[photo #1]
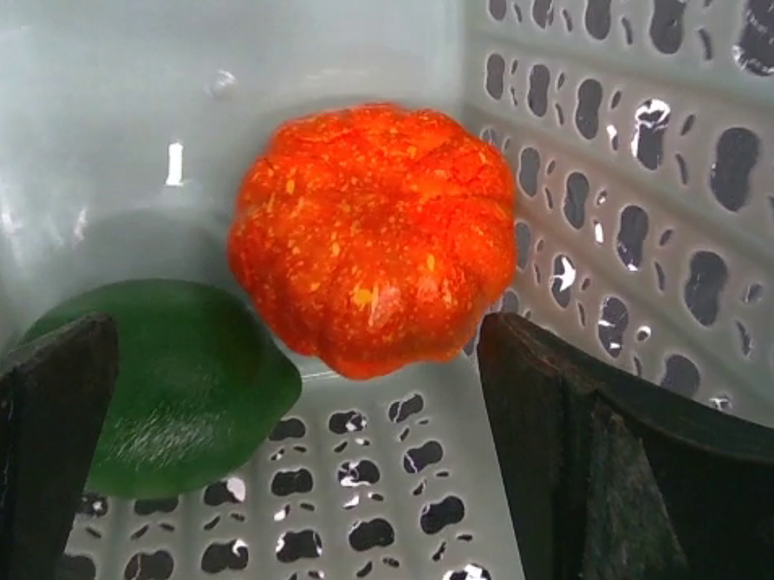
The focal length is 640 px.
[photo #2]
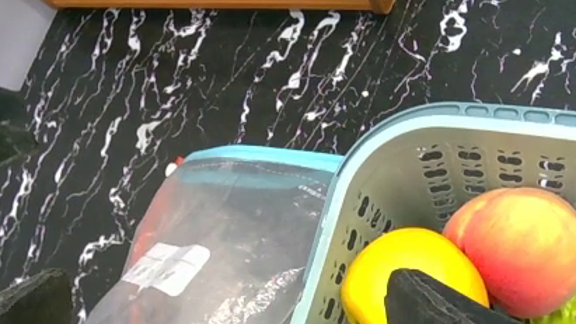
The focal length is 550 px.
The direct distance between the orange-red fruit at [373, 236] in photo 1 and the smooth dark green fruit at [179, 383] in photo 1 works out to 7.0 cm.
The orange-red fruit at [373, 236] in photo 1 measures 7.8 cm across.
